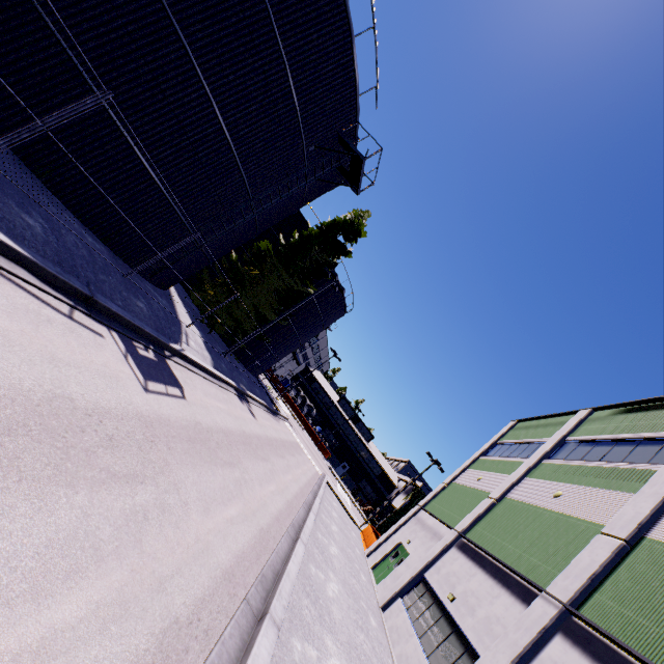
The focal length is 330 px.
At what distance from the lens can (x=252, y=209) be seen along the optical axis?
15391 millimetres

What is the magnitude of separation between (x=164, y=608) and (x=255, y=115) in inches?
570

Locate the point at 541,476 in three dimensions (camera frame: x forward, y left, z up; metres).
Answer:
(16.00, -10.07, -6.97)

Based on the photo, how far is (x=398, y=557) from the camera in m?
19.8

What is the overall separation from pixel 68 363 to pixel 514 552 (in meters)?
15.3

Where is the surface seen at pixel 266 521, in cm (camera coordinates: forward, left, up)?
(937, 186, -534)

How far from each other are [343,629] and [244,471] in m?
5.33

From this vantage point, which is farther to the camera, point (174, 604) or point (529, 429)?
point (529, 429)

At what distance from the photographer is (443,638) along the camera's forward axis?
11.3 m

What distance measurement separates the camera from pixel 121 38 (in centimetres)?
973

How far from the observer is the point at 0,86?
9.01m

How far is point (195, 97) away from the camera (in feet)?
36.9

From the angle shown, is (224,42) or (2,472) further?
(224,42)

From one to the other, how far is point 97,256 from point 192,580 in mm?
9992

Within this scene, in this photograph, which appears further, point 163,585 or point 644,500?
point 644,500

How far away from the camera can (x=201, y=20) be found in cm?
1039

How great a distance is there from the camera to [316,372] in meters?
77.4

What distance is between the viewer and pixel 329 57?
1286cm

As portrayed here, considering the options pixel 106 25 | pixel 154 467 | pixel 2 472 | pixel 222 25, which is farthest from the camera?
pixel 222 25

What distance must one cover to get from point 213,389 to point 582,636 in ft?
44.3

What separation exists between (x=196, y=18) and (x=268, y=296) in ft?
54.8

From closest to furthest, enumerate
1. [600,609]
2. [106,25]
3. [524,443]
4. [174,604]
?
1. [174,604]
2. [600,609]
3. [106,25]
4. [524,443]

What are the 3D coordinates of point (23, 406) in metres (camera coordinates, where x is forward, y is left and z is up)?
(4.04, 3.76, -0.90)
